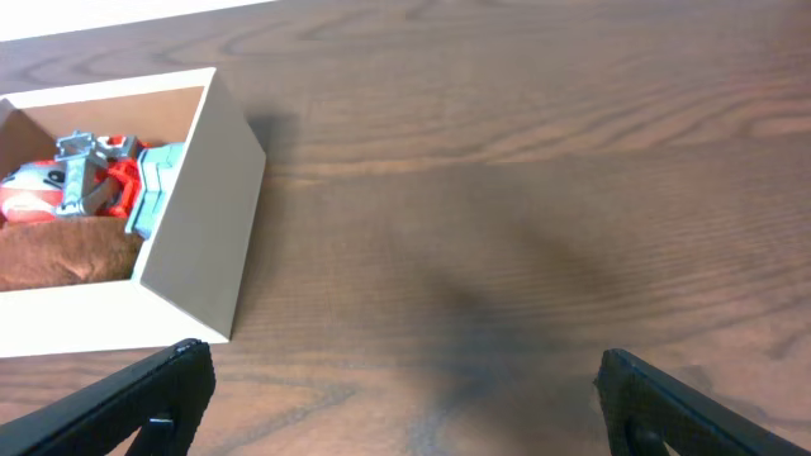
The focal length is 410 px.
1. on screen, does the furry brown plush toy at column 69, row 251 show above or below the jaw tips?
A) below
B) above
B
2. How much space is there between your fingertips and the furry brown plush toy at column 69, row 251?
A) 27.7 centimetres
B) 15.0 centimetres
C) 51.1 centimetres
A
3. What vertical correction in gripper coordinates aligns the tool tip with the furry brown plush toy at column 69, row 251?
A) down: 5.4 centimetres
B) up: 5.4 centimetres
A
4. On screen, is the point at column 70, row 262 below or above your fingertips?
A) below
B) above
B
